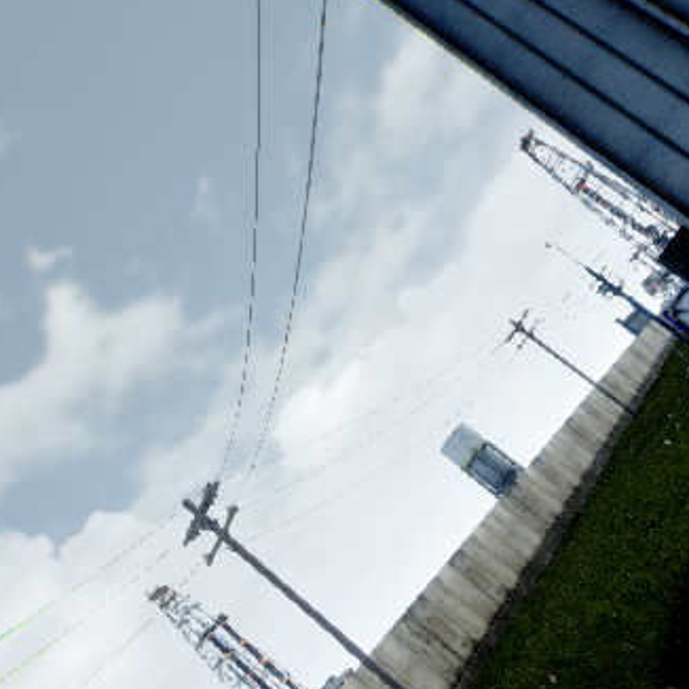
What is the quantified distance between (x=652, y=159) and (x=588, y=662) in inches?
355

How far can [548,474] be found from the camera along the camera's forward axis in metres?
35.4

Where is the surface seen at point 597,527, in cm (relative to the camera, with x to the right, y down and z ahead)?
(877, 638, 2172)

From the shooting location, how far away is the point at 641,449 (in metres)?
28.1

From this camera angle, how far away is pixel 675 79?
7072 mm

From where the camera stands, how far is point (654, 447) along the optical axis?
976 inches

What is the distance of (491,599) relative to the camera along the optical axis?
2573cm

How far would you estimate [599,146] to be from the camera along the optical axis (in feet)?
25.2

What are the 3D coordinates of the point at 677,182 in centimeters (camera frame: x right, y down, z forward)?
(361, -170, 709)

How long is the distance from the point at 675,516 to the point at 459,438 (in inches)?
2242

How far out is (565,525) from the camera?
105 ft

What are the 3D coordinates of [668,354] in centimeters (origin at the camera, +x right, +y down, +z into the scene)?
(3203, 112, 6279)

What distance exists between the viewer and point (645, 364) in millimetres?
57668

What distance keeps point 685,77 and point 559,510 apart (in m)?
29.4

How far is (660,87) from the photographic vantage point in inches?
283

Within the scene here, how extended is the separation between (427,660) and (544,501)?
44.5 feet

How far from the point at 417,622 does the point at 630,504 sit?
355 inches
